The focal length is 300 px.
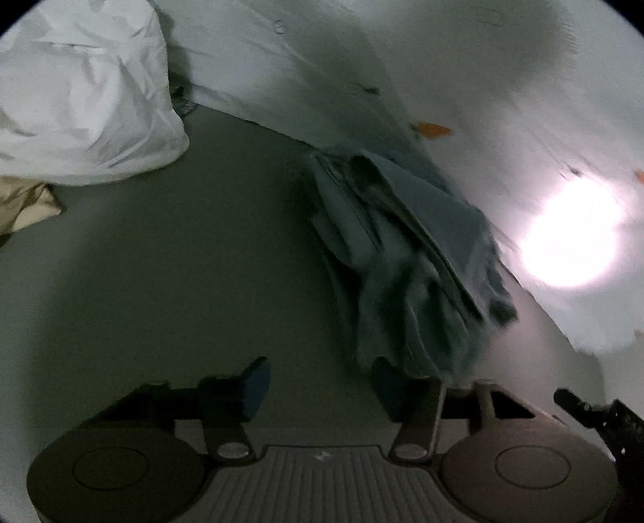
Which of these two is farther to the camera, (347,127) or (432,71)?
(347,127)

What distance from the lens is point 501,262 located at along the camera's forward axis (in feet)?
1.868

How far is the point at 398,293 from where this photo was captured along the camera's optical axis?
0.297 meters

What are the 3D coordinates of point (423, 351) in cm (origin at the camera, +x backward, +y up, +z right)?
(-28.2, -5.7, 9.3)

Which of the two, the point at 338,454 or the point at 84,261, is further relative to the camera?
the point at 84,261

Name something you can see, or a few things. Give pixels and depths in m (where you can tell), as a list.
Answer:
- white garment [81, 92]
- carrot-print backdrop sheet [463, 68]: 0.329 m

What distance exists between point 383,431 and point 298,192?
322 millimetres

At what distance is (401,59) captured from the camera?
0.348m

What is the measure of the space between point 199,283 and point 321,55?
410 mm

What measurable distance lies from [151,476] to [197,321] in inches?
8.83

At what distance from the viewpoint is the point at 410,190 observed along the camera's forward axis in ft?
1.062

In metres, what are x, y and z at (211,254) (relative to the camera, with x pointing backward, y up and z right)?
(-0.293, 0.042, -0.124)

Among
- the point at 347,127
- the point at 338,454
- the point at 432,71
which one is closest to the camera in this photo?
the point at 338,454

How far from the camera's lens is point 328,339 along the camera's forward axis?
30.5cm

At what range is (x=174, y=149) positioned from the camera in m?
0.331

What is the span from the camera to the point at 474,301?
1.096 feet

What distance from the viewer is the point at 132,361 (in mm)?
208

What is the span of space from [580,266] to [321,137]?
24.25 inches
